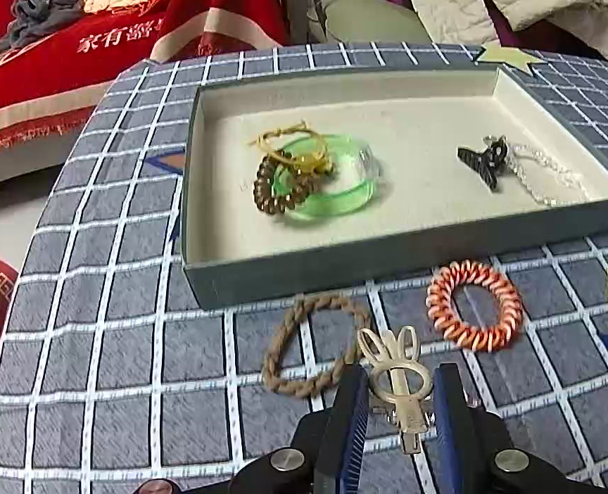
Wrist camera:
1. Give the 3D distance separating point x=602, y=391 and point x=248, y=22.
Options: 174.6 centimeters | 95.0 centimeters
95.0 centimeters
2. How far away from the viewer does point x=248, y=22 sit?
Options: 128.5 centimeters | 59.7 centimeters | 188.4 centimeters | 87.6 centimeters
87.6 centimeters
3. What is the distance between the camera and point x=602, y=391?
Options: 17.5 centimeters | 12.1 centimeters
17.5 centimeters
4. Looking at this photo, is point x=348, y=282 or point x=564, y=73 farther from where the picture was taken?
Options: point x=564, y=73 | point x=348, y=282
point x=564, y=73
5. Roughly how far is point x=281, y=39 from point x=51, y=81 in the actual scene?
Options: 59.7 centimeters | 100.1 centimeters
59.7 centimeters
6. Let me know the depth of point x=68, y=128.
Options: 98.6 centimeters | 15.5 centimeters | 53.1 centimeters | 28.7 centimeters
98.6 centimeters
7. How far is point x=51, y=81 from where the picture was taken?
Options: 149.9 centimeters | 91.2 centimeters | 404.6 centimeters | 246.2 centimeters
91.2 centimeters
